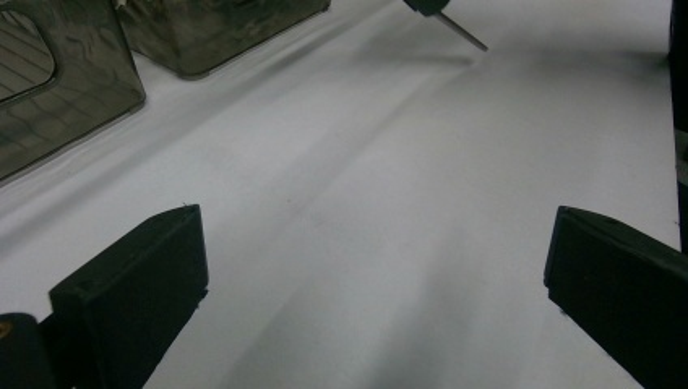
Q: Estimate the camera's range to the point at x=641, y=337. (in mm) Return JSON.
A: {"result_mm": 66}
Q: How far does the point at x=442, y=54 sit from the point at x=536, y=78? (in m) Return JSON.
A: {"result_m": 0.071}
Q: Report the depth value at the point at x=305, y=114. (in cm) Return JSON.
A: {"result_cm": 19.9}
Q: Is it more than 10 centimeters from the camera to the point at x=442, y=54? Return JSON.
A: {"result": true}
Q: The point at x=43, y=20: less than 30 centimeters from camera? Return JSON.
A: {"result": true}
